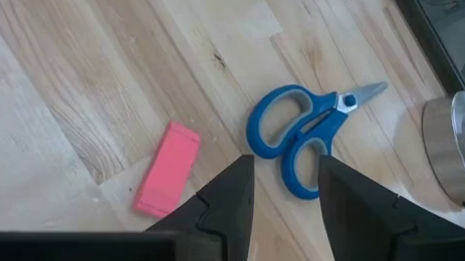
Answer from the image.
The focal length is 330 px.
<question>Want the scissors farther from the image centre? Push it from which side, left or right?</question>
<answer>left</answer>
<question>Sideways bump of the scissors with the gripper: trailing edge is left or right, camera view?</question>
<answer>left</answer>
